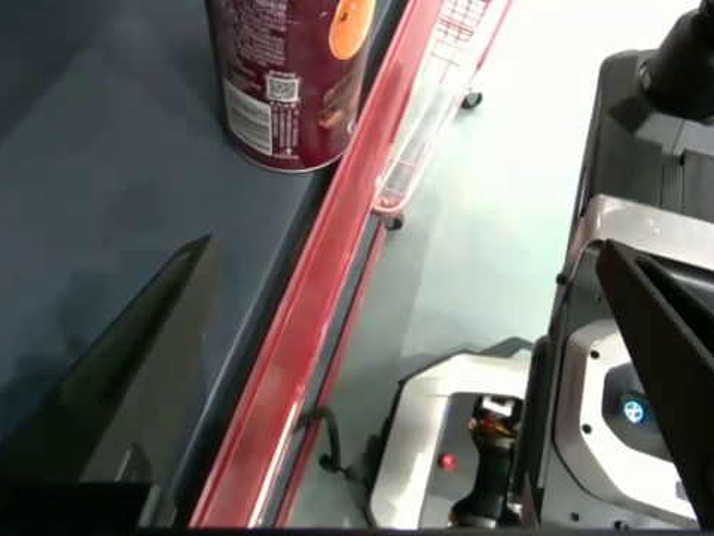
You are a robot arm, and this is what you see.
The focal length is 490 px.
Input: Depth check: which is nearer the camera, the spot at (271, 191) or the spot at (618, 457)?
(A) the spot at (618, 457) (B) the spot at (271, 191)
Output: B
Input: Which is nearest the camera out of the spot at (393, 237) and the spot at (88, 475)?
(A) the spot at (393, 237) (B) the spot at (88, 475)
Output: B
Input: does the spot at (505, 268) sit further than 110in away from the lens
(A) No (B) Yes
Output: A
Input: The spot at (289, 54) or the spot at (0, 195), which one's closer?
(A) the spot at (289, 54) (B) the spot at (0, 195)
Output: A
